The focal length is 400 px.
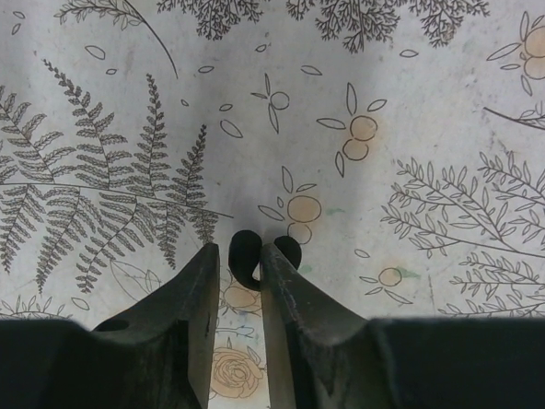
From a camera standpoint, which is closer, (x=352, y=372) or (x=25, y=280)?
(x=352, y=372)

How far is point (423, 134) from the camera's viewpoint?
14.5cm

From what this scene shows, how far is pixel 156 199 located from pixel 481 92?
12.5 cm

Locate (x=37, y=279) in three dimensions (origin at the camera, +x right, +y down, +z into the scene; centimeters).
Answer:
(-10.8, 3.4, 17.4)

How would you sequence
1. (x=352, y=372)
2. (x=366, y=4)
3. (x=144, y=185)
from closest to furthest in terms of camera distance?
(x=352, y=372) → (x=366, y=4) → (x=144, y=185)

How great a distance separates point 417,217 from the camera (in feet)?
0.500

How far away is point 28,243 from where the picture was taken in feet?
0.556

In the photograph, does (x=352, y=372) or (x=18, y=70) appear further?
(x=18, y=70)

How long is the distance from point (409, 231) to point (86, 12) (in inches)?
5.76

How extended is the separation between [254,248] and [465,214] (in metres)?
0.079

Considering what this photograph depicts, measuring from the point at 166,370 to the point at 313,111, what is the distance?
112 mm

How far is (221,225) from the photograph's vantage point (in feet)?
0.523

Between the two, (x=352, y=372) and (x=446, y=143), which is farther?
(x=446, y=143)

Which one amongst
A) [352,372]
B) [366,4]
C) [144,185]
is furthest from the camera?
[144,185]

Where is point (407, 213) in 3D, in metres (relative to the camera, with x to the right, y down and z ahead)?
(0.050, 0.003, 0.152)

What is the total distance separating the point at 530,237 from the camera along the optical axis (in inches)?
5.93

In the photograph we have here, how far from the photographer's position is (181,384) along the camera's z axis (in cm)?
6.6

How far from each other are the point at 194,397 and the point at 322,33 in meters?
0.119

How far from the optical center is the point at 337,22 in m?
0.138

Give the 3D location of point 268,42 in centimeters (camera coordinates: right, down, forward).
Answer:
(-0.2, -5.7, 14.1)

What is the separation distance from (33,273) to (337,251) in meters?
0.136

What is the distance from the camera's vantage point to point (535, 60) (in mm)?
136

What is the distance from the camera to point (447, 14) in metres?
0.135
